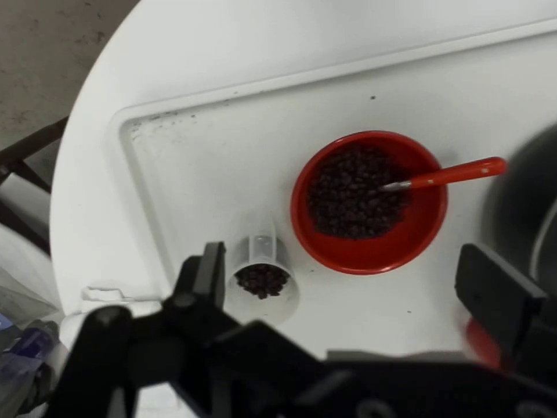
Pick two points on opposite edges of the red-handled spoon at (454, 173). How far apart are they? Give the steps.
Actual size ≈ 12.3 cm
Edge pixels: (380, 187), (507, 164)
Apparent size = √((507 − 380)² + (187 − 164)²) = 129 px
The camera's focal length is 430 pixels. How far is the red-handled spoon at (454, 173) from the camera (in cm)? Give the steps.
Depth = focal length × actual size / apparent size = 430 × 12.3 / 129 = 41.0 cm
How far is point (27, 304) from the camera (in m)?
0.789
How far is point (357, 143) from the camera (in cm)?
45.9
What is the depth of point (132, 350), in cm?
10.0
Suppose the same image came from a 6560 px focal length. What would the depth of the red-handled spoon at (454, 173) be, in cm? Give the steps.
Depth = focal length × actual size / apparent size = 6560 × 12.3 / 129 = 625.5 cm
